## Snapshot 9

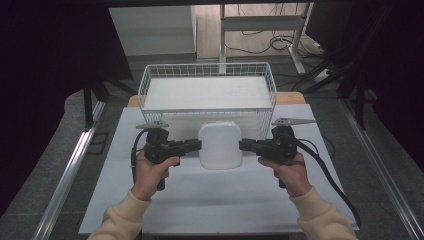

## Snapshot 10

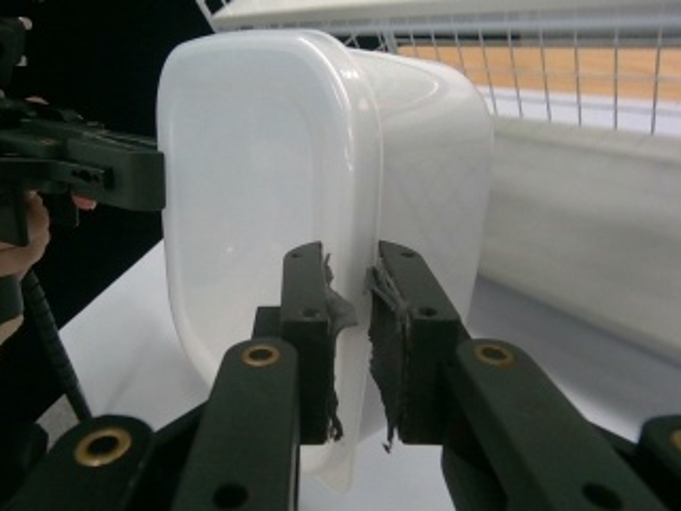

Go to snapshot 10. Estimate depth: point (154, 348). 43.6 cm
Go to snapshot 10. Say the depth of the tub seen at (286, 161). 13.0 cm
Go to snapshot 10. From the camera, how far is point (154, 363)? 42.2 cm
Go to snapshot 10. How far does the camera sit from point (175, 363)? 41.2 cm
